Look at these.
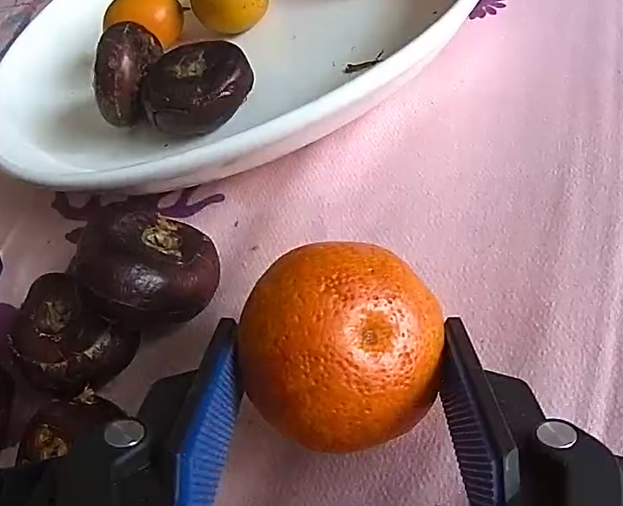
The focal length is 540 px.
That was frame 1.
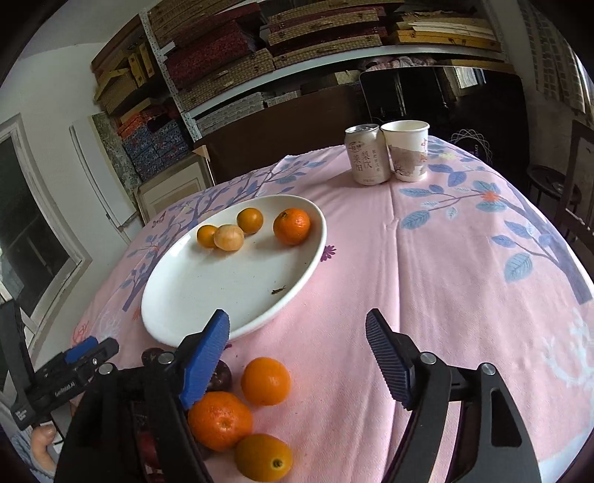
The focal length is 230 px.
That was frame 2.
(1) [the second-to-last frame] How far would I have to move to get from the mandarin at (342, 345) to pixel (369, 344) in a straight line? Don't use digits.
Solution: five millimetres
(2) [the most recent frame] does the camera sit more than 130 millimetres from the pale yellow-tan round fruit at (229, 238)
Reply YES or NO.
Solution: YES
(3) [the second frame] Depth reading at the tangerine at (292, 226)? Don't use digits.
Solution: two hundred fifty-three millimetres
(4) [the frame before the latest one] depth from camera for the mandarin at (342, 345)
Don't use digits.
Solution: ninety-seven millimetres
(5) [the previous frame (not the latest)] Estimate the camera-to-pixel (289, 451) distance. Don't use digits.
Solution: one hundred thirty millimetres
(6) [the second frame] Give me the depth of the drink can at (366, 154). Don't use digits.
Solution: three hundred two millimetres
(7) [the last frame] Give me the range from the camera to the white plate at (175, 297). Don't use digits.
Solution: two hundred seventy-three millimetres
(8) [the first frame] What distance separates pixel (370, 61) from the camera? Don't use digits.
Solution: one hundred ninety-four millimetres
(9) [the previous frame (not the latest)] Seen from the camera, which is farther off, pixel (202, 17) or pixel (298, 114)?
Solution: pixel (202, 17)
